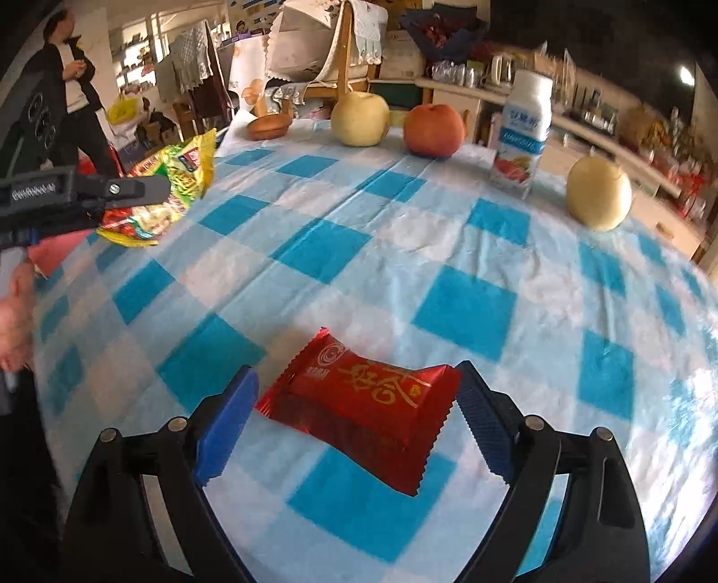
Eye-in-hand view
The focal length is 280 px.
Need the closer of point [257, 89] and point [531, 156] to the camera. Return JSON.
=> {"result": "point [531, 156]"}
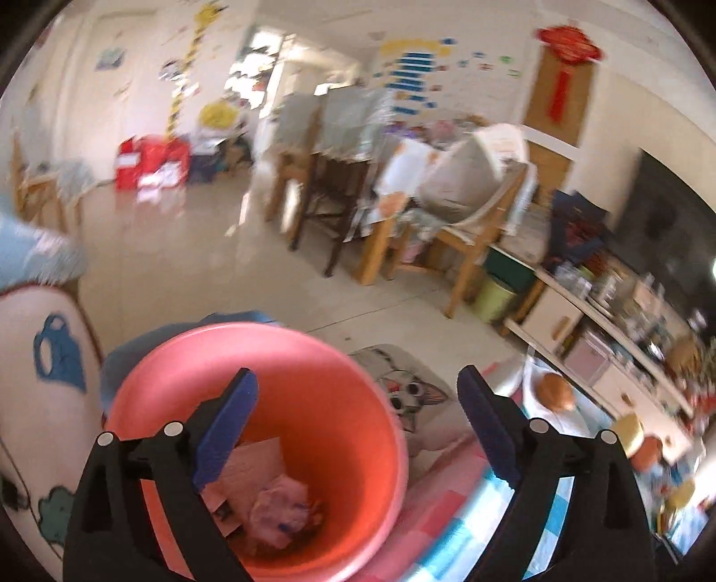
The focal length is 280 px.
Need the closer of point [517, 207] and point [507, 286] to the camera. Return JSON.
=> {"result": "point [517, 207]"}
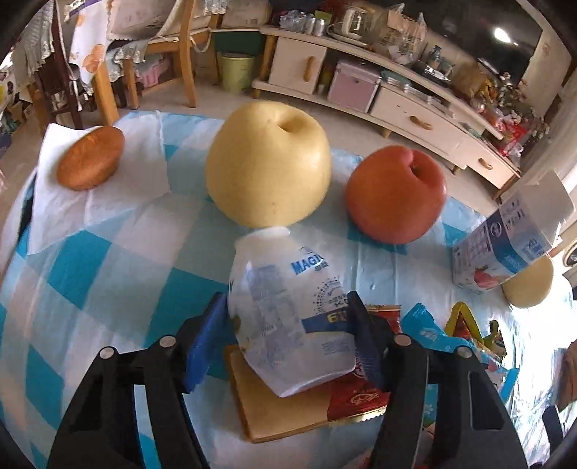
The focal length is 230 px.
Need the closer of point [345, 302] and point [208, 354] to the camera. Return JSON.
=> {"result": "point [208, 354]"}
